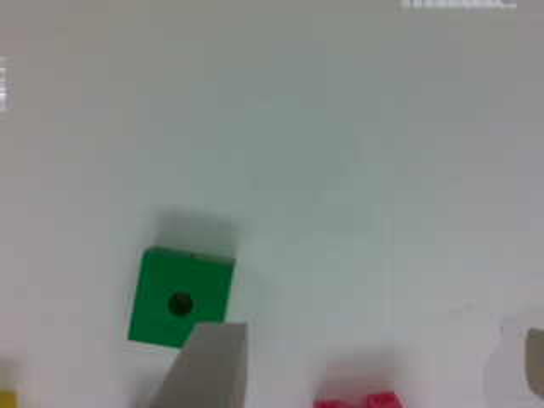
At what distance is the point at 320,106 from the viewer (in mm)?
358

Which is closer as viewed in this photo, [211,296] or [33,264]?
[211,296]

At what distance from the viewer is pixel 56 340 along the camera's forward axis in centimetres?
36.3

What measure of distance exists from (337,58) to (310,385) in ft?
0.741

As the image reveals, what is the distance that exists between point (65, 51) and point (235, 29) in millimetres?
116

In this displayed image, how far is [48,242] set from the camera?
14.20 inches

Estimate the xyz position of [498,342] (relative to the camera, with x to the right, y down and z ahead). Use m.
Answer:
(0.155, 0.096, 0.363)

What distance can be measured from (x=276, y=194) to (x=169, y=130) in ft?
0.282

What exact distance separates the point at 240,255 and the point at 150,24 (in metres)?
0.169

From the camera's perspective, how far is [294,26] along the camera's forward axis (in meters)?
0.357

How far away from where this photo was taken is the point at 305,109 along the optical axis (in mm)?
358

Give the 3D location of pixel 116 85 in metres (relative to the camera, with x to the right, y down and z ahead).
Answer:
(-0.107, -0.080, 0.358)

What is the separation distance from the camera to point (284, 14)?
357mm

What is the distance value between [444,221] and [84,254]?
24.9 cm

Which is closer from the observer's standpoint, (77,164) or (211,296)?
(211,296)

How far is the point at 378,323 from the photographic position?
362mm

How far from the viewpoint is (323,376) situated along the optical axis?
364mm

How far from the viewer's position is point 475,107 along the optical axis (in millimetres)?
358

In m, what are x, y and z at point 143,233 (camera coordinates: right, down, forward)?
(-0.090, 0.021, 0.361)

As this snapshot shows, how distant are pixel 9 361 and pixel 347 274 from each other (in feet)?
0.792

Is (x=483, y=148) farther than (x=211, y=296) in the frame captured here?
Yes
